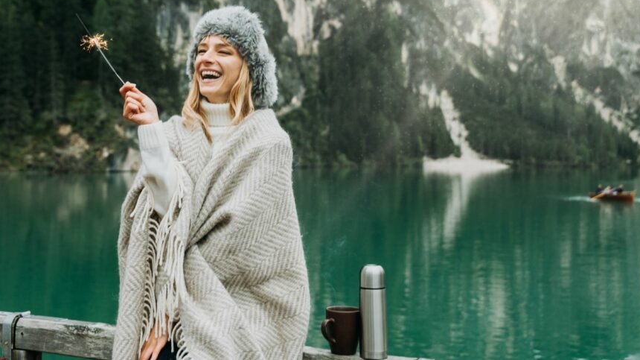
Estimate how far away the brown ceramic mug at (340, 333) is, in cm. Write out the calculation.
Opposite edges: (340, 306), (340, 355)
Physical size ≈ 18.5 cm
Size in the image = 355 - 306 = 49 px
Focal length ≈ 840 px
Depth = focal length * physical size / size in the image = 840 * 18.5 / 49 = 317.1 cm
